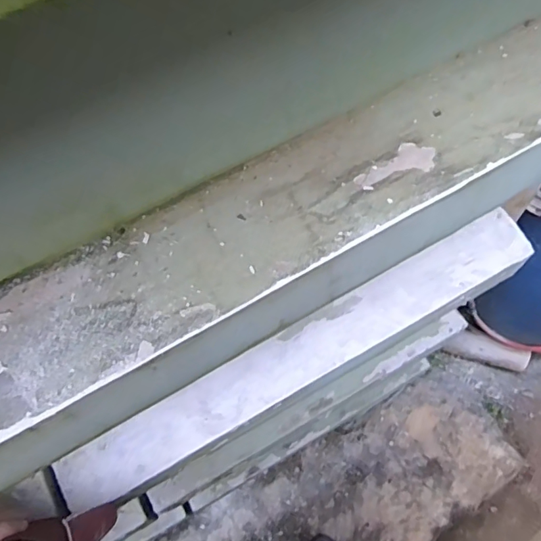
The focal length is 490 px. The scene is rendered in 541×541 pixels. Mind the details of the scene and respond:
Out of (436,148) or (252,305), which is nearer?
(252,305)

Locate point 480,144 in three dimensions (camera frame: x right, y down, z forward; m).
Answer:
(0.134, -0.080, 0.310)

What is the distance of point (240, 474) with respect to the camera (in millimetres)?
1015

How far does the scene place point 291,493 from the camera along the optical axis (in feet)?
4.777

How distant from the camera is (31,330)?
28.1cm

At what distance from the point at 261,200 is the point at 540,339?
1377 millimetres

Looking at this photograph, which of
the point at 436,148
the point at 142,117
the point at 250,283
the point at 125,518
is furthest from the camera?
the point at 125,518

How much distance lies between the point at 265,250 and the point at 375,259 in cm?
8.5

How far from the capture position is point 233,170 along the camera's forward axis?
317 mm

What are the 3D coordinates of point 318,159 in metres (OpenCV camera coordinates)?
(0.031, -0.071, 0.317)

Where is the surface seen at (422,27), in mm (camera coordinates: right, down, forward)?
(95, -151, 308)

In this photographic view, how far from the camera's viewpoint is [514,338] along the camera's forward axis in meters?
1.431

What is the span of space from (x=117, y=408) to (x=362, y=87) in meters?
0.257

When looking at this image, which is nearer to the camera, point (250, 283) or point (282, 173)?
point (250, 283)

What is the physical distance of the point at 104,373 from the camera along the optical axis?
26.6cm

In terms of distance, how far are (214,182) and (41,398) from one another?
161 mm

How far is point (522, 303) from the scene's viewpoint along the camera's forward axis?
124.4 centimetres

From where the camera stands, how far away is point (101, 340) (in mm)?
275

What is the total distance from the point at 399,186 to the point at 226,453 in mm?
593

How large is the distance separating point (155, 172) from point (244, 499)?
1.379 m

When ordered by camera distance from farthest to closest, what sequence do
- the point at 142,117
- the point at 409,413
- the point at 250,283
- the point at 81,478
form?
the point at 409,413, the point at 81,478, the point at 250,283, the point at 142,117

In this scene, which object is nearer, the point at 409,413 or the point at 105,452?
the point at 105,452

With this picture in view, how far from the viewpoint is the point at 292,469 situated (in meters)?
1.485
